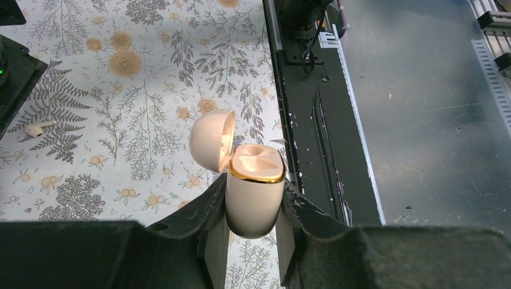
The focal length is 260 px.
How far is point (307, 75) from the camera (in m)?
0.453
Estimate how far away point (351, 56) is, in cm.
48.8
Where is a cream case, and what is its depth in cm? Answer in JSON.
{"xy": [254, 165], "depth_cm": 9.9}
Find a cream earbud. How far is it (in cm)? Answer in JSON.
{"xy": [34, 129], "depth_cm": 33.1}
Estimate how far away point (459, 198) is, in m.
0.447
